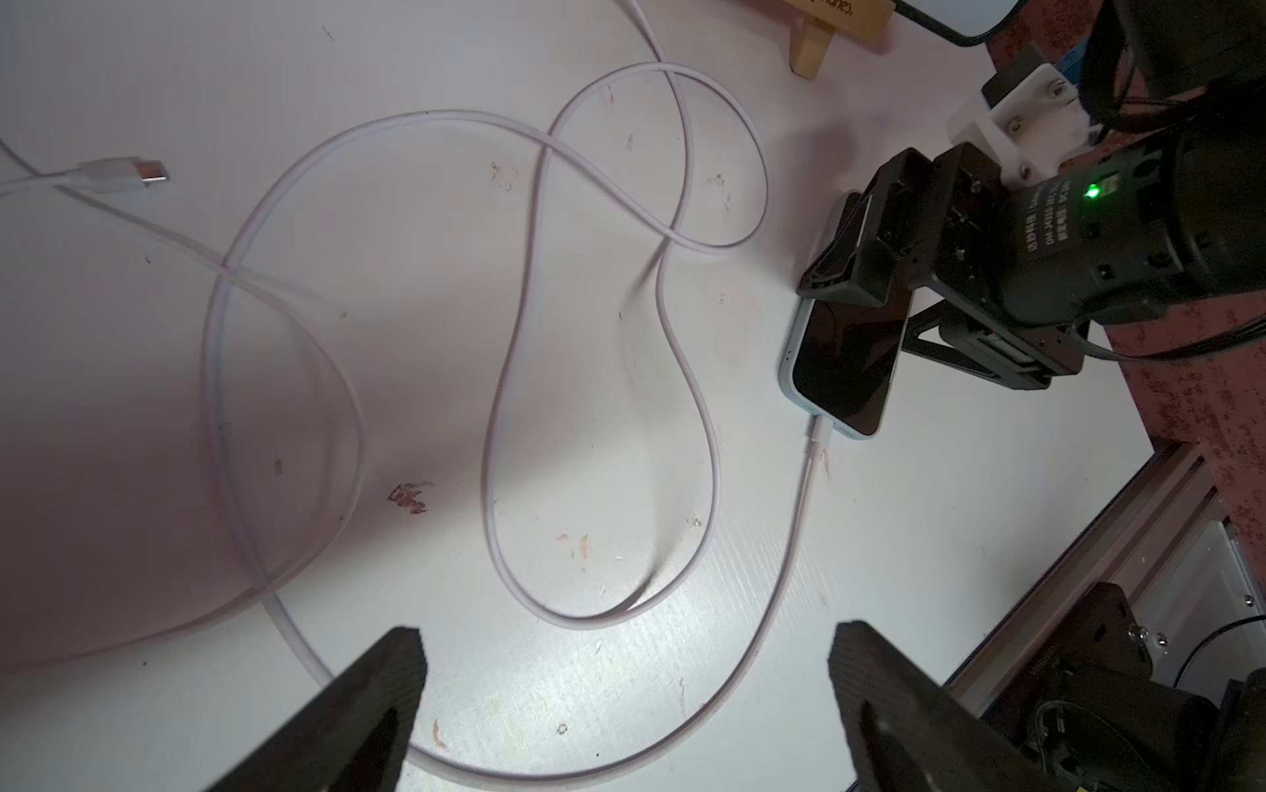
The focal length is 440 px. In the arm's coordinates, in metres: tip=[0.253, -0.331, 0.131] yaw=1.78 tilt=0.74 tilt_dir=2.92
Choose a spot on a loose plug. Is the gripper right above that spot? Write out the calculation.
Loose plug: pixel (130, 173)
Spot straight below the gripper: (537, 558)
Offset right in the picture ≈ -0.166 m
Offset up in the picture ≈ 0.145 m
Picture right, in the arm's axes = (cos(yaw), sin(yaw)) = (cos(1.78), sin(1.78)) = (-0.208, 0.978)
Picture up, in the arm's axes = (-sin(yaw), cos(yaw)) = (-0.978, -0.208)
Move = offset right * picture right + offset up * picture up = -0.166 * (-0.208, 0.978) + 0.145 * (-0.978, -0.208) = (-0.107, -0.193) m
New position = tip + move = (0.253, -0.331) + (-0.107, -0.193) = (0.146, -0.524) m
Length of the move = sqrt((-0.107)^2 + (-0.193)^2) = 0.221 m
Lined up (within 0.02 m)? 0.221 >= 0.02, so no
